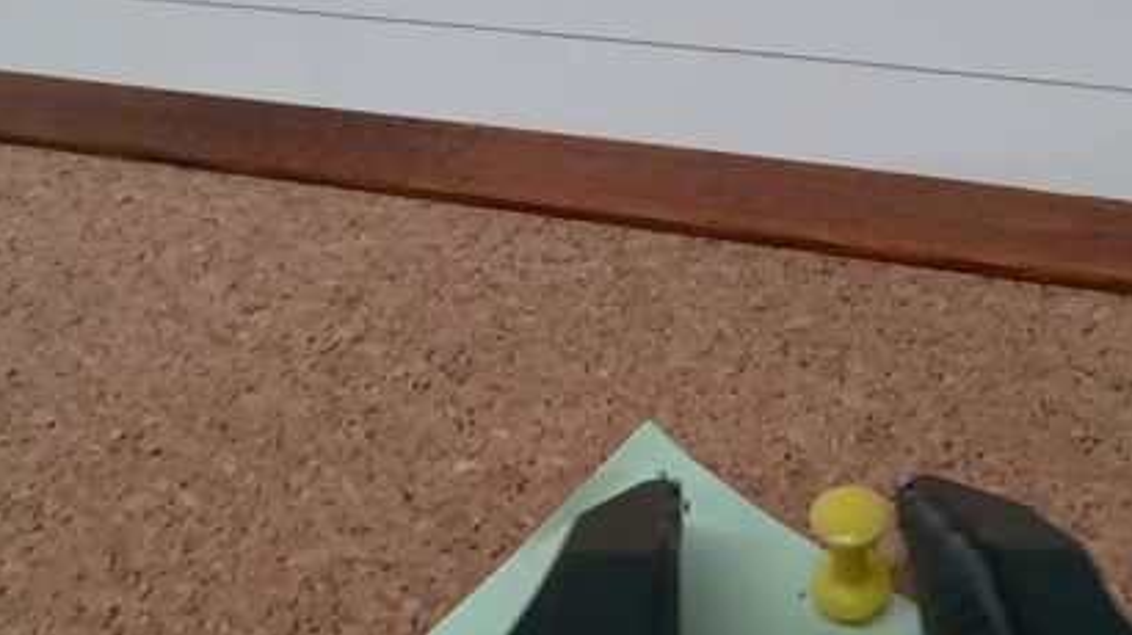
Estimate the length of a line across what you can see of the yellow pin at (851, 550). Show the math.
Actual size ≈ 1.4 cm
Endpoints: (849, 484), (854, 625)
Apparent size = √((854 − 849)² + (625 − 484)²) = 141 px
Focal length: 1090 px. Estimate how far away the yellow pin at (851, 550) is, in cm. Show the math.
Depth = focal length × actual size / apparent size = 1090 × 1.4 / 141 = 10.8 cm
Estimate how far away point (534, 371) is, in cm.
13.1
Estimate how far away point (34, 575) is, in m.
0.113
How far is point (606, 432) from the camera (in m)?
0.124
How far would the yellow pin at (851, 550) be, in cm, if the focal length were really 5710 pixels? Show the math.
Depth = focal length × actual size / apparent size = 5710 × 1.4 / 141 = 56.7 cm
